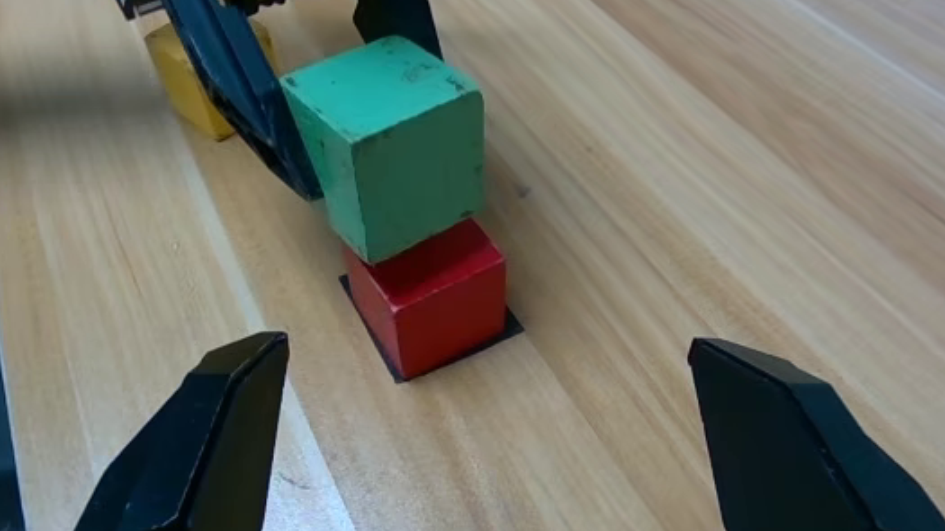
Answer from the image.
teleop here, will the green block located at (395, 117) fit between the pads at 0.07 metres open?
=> yes
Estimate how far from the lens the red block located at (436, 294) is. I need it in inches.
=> Looks like 8.4 inches.
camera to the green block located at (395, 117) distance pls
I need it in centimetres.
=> The green block located at (395, 117) sits about 17.4 centimetres away.
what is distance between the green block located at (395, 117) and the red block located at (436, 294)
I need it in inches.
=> Roughly 2.3 inches in a straight line.
